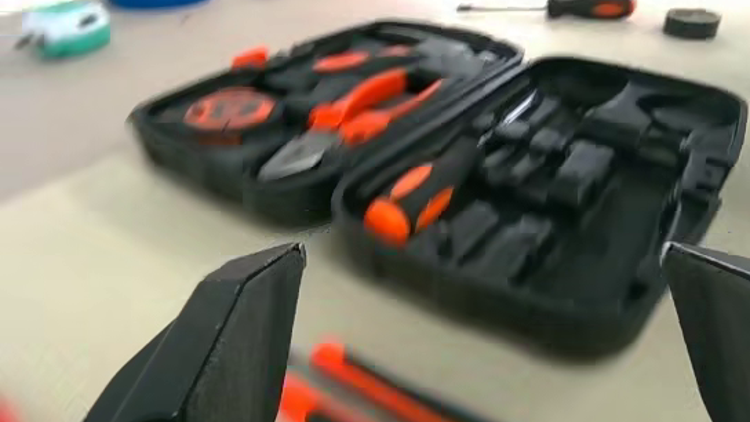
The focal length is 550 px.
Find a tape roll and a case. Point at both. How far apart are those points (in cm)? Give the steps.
Tape roll: pixel (684, 22), depth ≈ 51.0 cm
Case: pixel (589, 163), depth ≈ 26.6 cm
Offset in the image plane ≈ 22.8 cm
Depth offset = 51.0 - 26.6 = 24.4 cm
Distance = sqrt(offset in the image plane^2 + depth offset^2) = sqrt(22.8^2 + 24.4^2) = 33.4 cm
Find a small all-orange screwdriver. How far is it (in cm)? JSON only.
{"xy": [596, 6], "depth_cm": 55.2}
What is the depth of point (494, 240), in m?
0.22
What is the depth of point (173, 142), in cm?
26.8
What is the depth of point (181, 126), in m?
0.28
